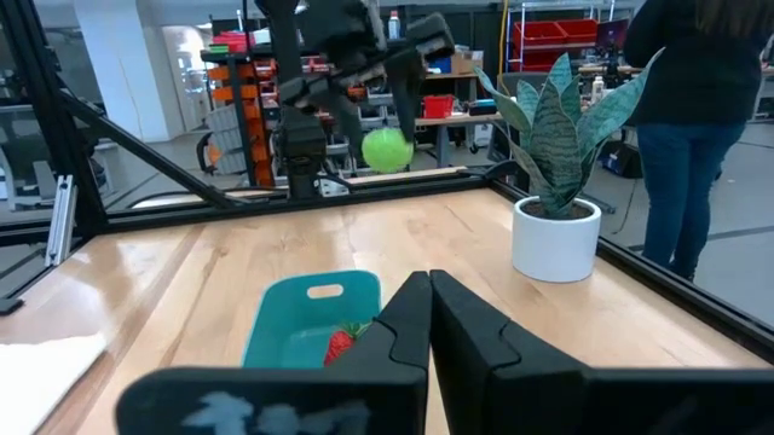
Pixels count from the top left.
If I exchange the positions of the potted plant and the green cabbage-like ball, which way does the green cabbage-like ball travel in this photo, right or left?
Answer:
Right
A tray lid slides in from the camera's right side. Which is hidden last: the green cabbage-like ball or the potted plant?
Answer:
The green cabbage-like ball
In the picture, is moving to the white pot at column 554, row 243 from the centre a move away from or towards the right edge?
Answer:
Towards
